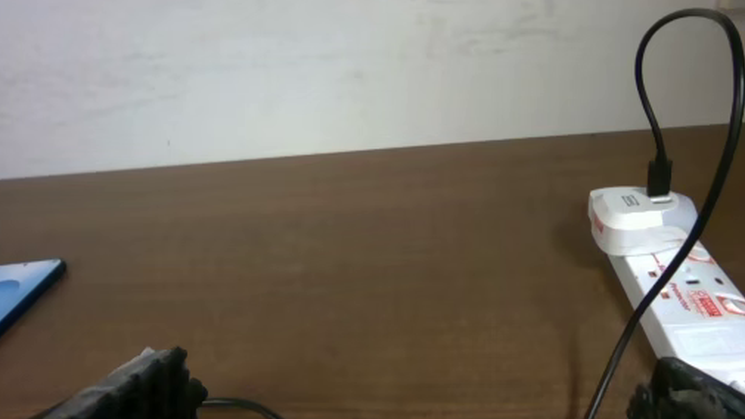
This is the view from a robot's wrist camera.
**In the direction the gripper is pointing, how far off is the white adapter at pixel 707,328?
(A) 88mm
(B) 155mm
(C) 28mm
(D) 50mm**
(B)

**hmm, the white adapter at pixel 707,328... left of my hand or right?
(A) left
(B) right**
(B)

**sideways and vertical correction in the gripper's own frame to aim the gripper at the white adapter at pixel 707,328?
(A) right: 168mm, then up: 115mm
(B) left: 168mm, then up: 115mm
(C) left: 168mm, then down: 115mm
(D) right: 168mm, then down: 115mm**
(D)

